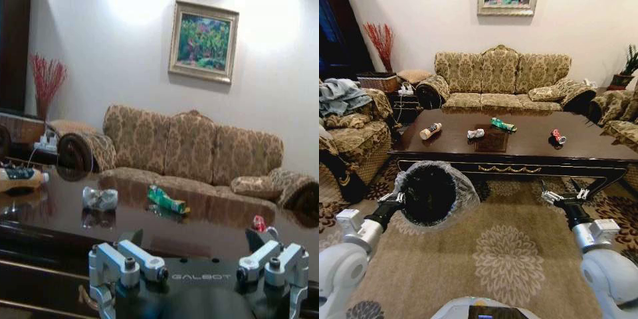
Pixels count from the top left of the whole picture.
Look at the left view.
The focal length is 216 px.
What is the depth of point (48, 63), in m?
2.73
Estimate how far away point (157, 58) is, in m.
2.71
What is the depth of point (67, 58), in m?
2.73
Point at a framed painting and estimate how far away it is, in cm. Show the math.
Position in the image: (203, 42)
Opposite edges: (171, 39), (236, 46)
Size in the image = √((236 − 171)² + (46 − 39)²) = 65 px
Real size ≈ 79.5 cm
Distance from the camera = focal length × real size ÷ size in the image = 216 × 79.5 ÷ 65 = 264.2 cm
